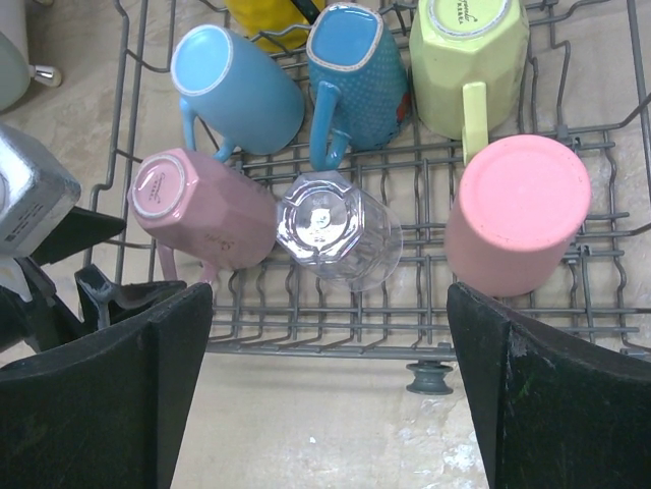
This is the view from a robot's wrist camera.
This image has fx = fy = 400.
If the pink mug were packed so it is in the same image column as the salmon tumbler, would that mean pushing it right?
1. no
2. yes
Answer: 2
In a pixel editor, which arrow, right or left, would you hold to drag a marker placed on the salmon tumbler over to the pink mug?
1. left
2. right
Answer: 1
